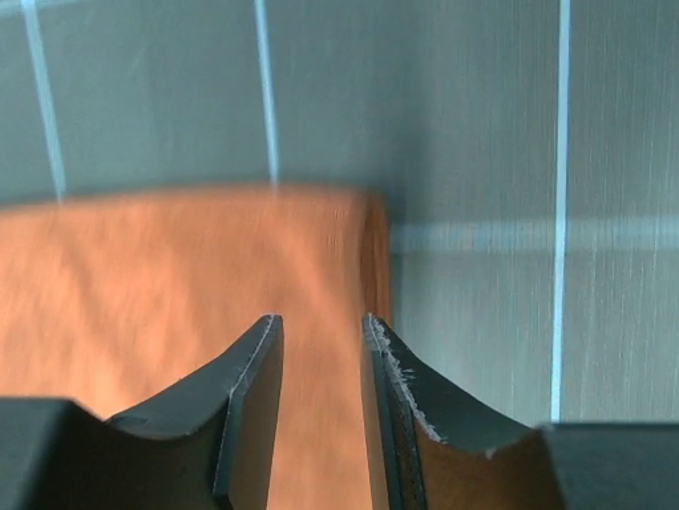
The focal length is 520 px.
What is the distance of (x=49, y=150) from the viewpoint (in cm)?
23.6

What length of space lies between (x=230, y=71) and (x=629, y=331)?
17.5 centimetres

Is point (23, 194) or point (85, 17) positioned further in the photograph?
point (23, 194)

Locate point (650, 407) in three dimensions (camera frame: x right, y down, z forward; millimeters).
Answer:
(110, 54, 183)

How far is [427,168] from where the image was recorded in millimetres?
189

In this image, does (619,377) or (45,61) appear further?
(45,61)

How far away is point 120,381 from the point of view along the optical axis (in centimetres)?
25.2

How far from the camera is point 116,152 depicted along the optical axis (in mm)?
226

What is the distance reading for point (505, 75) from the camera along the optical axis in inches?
6.91

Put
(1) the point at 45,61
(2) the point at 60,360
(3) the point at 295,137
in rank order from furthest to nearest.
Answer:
(2) the point at 60,360 > (1) the point at 45,61 > (3) the point at 295,137

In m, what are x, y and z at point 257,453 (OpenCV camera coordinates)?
(-0.016, 0.038, 0.099)

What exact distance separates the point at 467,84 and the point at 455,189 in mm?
36

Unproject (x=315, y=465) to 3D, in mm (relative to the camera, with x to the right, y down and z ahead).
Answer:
(-11, 94, 229)

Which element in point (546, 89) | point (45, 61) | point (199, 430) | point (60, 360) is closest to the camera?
point (199, 430)

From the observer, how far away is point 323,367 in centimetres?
21.8

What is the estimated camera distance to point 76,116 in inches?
9.00

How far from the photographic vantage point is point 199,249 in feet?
0.73

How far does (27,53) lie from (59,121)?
0.107ft

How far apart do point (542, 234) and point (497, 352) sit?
4.7cm

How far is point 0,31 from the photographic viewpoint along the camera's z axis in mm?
231

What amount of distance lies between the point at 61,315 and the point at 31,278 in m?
0.02

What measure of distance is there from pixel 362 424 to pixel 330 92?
13.5 centimetres

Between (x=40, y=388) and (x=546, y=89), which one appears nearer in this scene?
(x=546, y=89)
